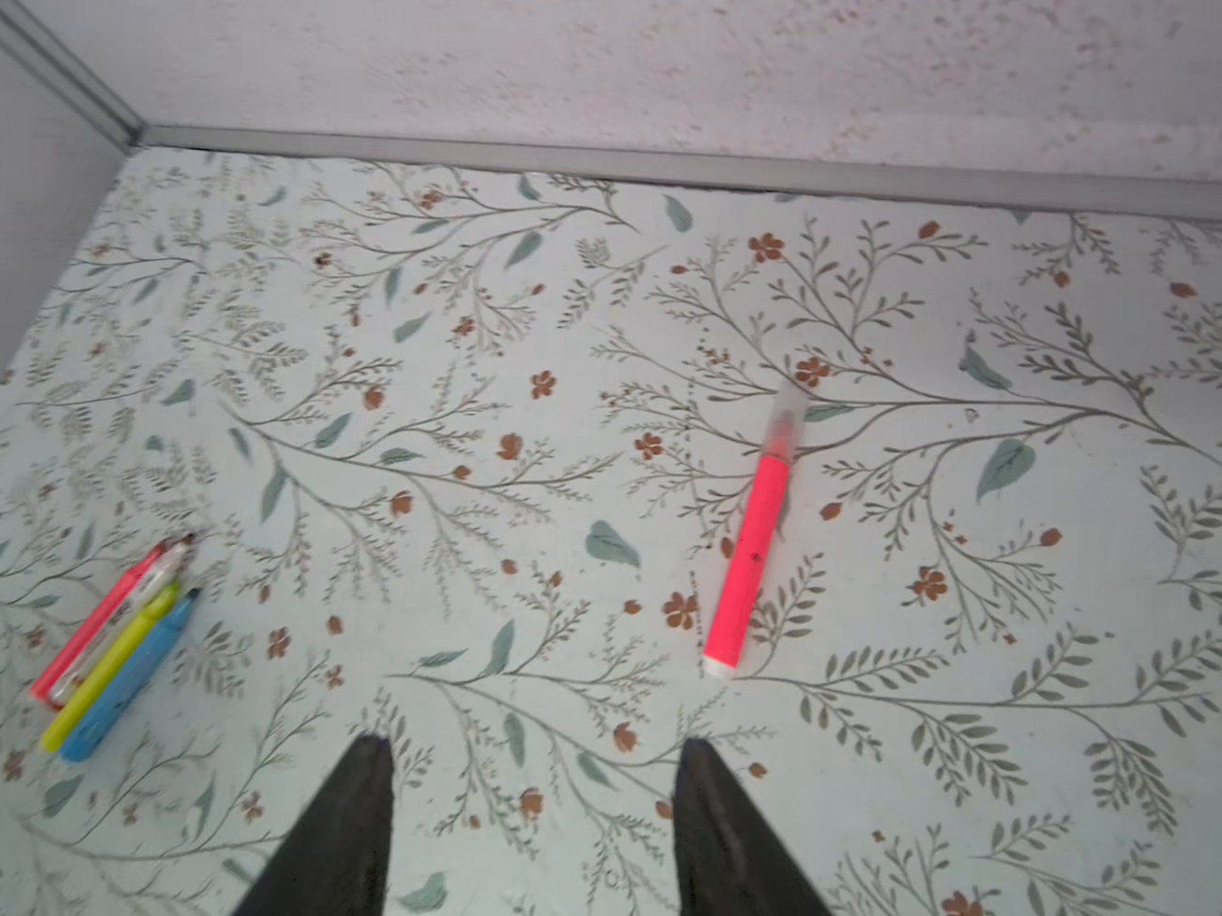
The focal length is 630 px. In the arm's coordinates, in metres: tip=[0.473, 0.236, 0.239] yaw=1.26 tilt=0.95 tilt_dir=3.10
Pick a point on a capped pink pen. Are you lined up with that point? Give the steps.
Capped pink pen: at (747, 552)
Going straight down, the gripper lands at: (693, 740)
Gap right in the picture ≈ 0.035 m
Gap up in the picture ≈ 0.075 m
Picture right, in the arm's axes = (cos(yaw), sin(yaw)) = (cos(1.26), sin(1.26)) = (0.306, 0.952)
Picture up, in the arm's axes = (-sin(yaw), cos(yaw)) = (-0.952, 0.306)
Move = gap right * picture right + gap up * picture up = 0.035 * (0.306, 0.952) + 0.075 * (-0.952, 0.306) = (-0.061, 0.056) m
Goal = tip + move = (0.473, 0.236) + (-0.061, 0.056) = (0.412, 0.292) m
Distance to move = sqrt((-0.061)^2 + 0.056^2) = 0.083 m
Lined up (within 0.02 m)? 0.083 >= 0.02, so no
